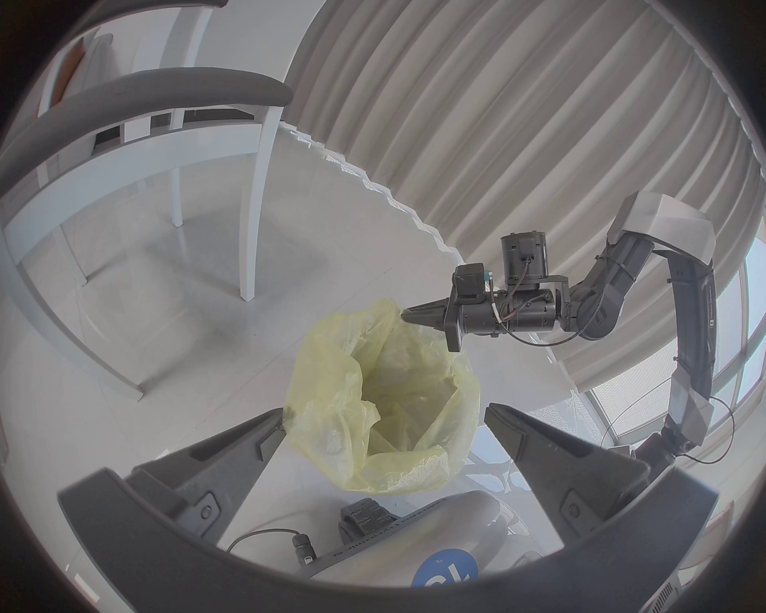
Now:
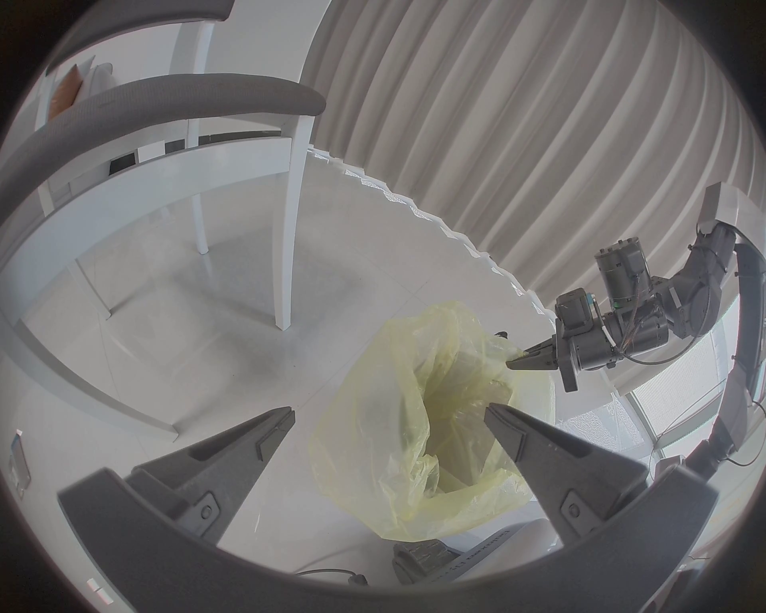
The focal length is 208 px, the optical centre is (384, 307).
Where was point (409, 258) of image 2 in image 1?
[377, 245]
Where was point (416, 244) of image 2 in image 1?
[386, 232]
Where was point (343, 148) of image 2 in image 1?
[325, 134]
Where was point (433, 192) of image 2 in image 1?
[409, 183]
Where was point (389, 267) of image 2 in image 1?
[355, 251]
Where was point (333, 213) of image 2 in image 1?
[307, 196]
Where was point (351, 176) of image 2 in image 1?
[331, 162]
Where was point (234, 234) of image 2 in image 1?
[208, 210]
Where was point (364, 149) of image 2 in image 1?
[347, 137]
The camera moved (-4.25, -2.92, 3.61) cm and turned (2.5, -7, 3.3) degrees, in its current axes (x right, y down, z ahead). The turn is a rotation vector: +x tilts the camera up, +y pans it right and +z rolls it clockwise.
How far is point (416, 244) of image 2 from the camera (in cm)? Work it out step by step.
In image 1: (386, 232)
Lens distortion: small
Without the rotation = (386, 232) rotated by (-2.5, 7, -3.3) degrees = (407, 241)
Shift in x = 407 − 416 = -9 px, too small to triangulate
Estimated depth ≈ 96.1 cm
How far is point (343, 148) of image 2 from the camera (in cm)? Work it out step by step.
In image 1: (325, 134)
Lens distortion: too large to triangulate
Estimated depth ≈ 129.2 cm
